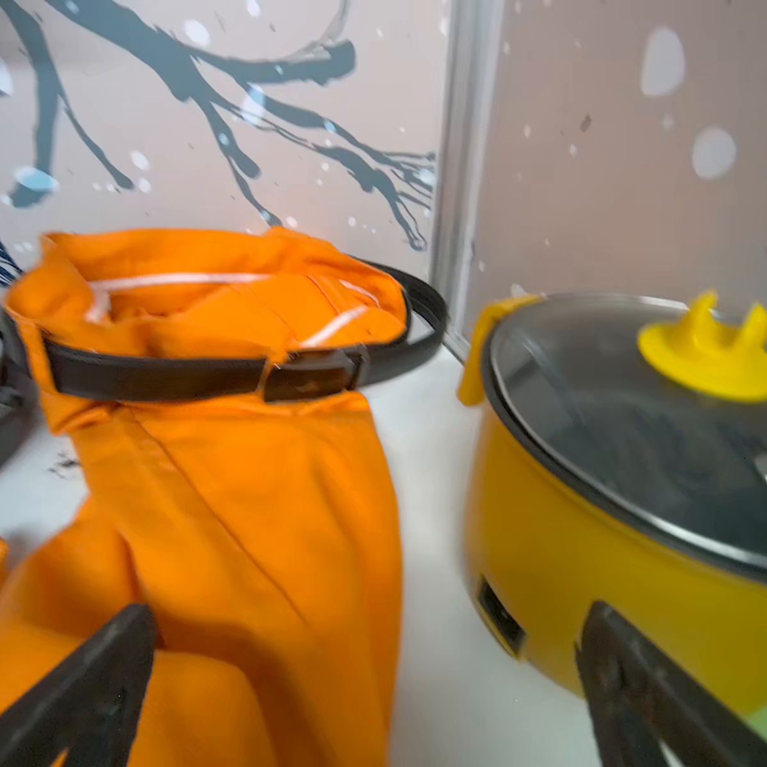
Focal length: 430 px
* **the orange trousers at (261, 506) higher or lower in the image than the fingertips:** higher
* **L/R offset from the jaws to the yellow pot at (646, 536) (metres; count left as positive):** -0.08
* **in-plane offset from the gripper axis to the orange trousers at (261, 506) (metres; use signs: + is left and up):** [0.06, -0.07]
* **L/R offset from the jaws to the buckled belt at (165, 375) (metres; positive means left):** 0.13
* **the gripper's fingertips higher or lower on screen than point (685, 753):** higher
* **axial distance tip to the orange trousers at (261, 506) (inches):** 4
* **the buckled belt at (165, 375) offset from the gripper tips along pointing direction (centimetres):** 19
